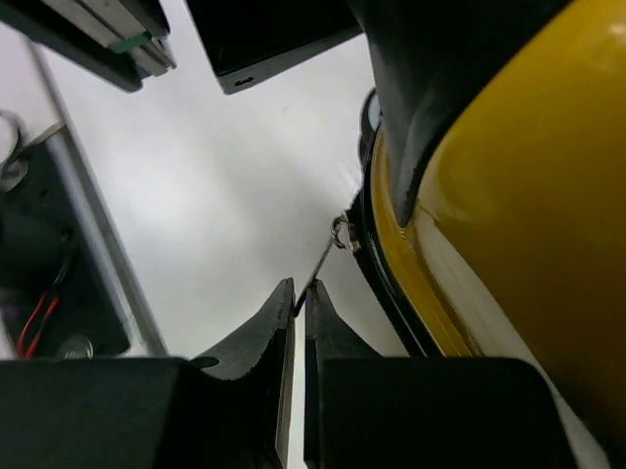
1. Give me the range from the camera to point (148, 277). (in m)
~0.274 metres.
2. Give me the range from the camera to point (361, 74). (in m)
~0.283 metres.
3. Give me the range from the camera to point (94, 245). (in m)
~0.283 metres.
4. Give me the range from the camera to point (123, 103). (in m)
~0.315 metres.
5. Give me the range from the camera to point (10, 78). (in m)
~0.339 metres.
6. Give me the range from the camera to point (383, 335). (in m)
~0.234 metres.
